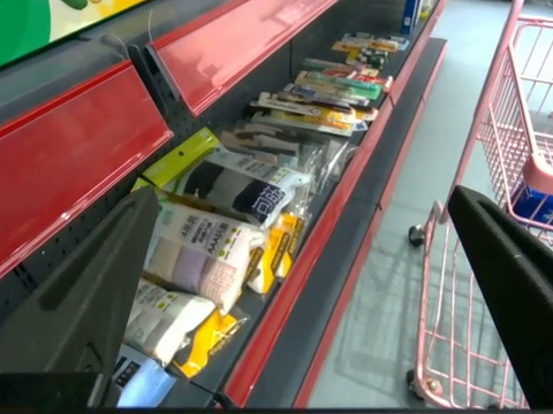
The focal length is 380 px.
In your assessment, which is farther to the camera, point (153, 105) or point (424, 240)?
point (424, 240)

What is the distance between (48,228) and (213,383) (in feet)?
1.290

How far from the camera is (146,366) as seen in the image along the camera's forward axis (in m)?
0.442

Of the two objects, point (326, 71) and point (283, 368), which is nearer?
point (283, 368)

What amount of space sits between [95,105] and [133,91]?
0.021m

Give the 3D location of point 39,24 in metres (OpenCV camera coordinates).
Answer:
(-0.104, -0.080, 0.169)

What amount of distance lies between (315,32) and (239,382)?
104.9 centimetres

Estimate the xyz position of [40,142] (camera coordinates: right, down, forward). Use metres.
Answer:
(-0.087, -0.024, 0.142)

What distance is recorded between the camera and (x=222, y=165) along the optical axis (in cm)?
62.7

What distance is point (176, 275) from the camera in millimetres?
542

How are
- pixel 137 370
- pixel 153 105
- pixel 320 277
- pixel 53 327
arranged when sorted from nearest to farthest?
pixel 53 327 < pixel 153 105 < pixel 137 370 < pixel 320 277

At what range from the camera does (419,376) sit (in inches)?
33.78

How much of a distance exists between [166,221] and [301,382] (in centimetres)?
51.3

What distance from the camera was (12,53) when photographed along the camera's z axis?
0.160m

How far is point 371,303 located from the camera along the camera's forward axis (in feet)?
3.640

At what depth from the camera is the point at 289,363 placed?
34.29 inches

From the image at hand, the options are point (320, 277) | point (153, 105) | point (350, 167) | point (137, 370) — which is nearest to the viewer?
point (153, 105)

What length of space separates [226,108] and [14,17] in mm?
687

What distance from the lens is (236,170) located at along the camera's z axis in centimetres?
61.2

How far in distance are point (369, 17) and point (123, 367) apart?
140.6 centimetres

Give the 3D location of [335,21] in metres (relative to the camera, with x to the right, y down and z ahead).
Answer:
(0.215, -0.663, 1.366)

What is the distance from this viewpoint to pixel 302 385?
846 mm

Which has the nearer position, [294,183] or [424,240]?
[294,183]
